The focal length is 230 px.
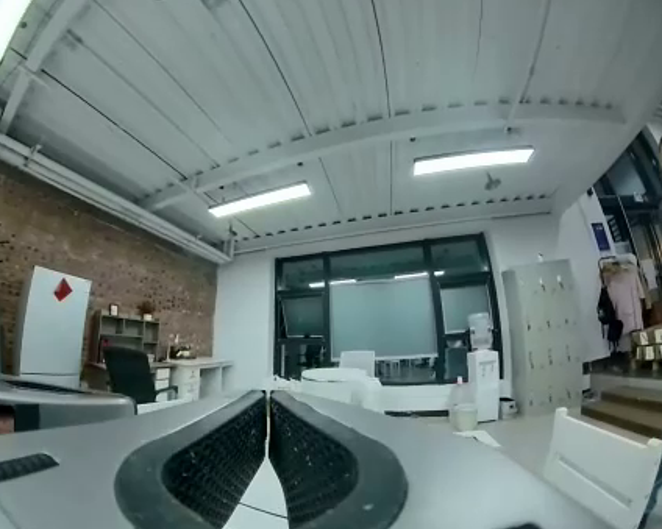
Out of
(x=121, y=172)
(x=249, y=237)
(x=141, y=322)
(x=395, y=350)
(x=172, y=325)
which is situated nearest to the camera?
(x=121, y=172)

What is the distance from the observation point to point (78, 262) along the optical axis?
1.611 m

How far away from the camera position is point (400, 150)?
2413 millimetres

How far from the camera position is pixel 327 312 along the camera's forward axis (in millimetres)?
3879

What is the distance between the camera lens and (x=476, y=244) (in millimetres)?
3815

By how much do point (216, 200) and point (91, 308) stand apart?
6.845 feet

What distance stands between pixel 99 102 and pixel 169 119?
65.3cm

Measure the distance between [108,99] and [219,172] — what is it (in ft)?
4.247

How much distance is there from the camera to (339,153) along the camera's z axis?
2395 millimetres

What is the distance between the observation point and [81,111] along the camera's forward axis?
110.9 centimetres

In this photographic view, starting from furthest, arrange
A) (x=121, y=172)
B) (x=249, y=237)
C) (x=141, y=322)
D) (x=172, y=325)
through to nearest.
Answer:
(x=249, y=237), (x=172, y=325), (x=141, y=322), (x=121, y=172)

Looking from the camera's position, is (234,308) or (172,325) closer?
(172,325)

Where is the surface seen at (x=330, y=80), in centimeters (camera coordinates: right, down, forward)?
(6.3, -140.6, 158.3)

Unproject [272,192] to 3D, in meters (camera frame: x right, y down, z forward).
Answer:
(-0.573, -0.741, 2.295)

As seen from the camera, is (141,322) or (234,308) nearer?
(141,322)

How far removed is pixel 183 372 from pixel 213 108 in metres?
3.038

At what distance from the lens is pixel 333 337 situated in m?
3.768

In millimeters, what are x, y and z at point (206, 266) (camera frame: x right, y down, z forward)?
(-2269, 13, 3917)

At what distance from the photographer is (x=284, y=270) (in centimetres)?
435.7

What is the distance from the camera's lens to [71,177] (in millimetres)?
1330

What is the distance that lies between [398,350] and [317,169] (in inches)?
110.69

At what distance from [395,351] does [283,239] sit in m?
2.593

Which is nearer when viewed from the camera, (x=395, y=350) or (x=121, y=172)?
(x=121, y=172)
